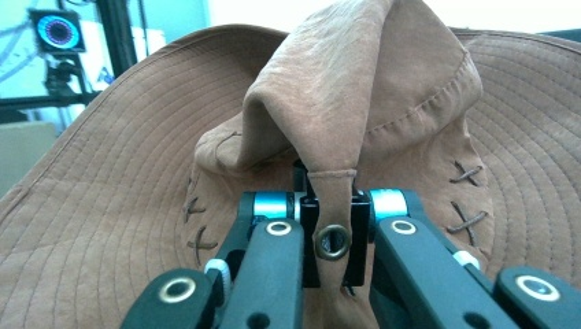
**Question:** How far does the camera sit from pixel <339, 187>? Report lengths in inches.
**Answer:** About 3.4 in.

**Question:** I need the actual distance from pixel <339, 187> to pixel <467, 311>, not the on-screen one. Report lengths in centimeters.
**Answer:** About 4.3 cm.

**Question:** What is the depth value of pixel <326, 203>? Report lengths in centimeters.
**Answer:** About 8.6 cm.

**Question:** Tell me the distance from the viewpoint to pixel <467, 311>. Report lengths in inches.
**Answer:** About 2.0 in.

